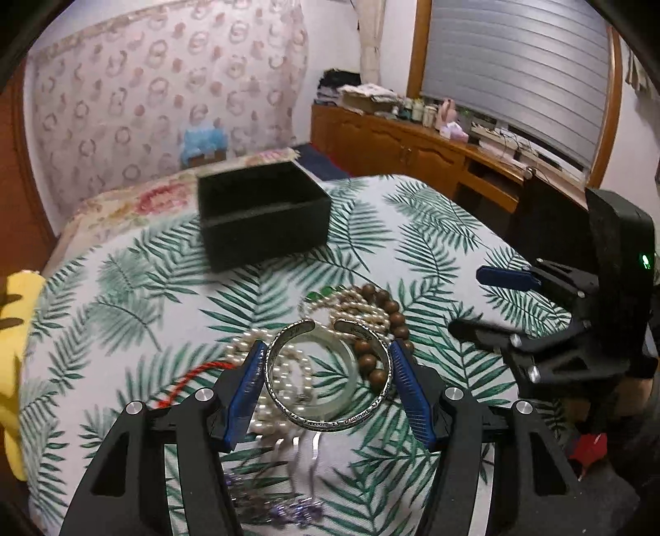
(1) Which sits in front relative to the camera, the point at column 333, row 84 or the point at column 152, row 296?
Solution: point at column 152, row 296
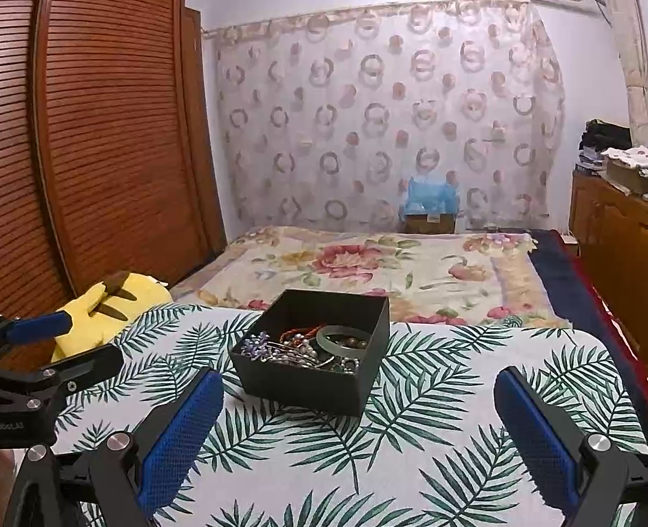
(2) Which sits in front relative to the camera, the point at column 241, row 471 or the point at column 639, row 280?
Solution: point at column 241, row 471
